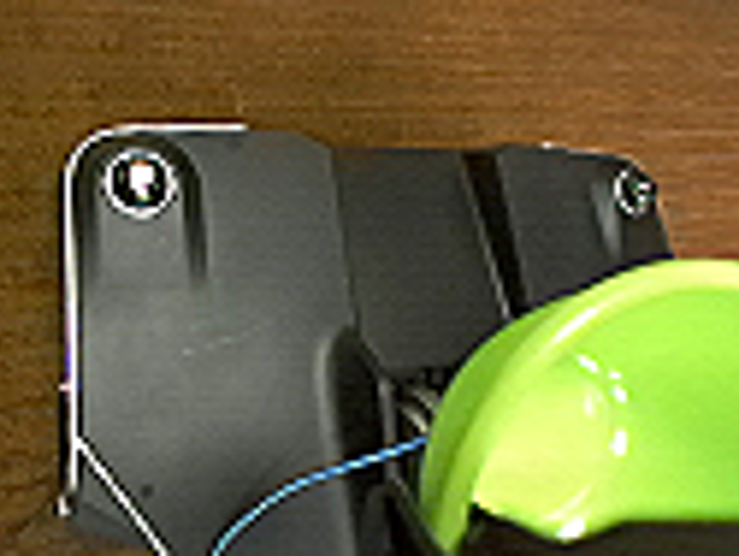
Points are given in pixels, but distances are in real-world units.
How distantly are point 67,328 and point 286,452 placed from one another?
189 mm

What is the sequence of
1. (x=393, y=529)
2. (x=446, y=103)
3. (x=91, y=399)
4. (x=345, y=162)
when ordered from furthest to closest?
(x=446, y=103) > (x=345, y=162) > (x=91, y=399) > (x=393, y=529)

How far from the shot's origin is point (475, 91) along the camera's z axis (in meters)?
0.742

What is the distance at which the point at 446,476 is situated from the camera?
0.431ft

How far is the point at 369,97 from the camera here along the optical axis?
0.705 metres

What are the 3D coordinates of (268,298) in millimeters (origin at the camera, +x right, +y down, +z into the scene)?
(-84, 17, 441)

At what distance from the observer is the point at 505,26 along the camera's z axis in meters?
0.814

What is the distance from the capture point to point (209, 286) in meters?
0.426

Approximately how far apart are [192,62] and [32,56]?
0.180 meters

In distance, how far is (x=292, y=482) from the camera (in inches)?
16.00

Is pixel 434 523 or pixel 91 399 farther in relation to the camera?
pixel 91 399

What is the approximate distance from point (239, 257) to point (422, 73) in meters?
0.435

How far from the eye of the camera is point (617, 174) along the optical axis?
0.644 metres

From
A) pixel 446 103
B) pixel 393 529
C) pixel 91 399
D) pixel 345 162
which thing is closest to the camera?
pixel 393 529

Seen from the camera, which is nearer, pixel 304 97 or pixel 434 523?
pixel 434 523

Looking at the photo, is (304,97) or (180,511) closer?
(180,511)

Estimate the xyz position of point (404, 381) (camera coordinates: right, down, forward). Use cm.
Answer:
(3.0, 9.1, 47.6)

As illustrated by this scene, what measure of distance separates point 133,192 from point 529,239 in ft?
1.277

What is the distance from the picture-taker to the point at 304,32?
29.46 inches

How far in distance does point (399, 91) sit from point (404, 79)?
24 mm

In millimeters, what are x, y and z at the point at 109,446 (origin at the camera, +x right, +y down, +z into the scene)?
(-188, 122, 372)

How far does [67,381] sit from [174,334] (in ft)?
0.268

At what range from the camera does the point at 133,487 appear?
14.55 inches
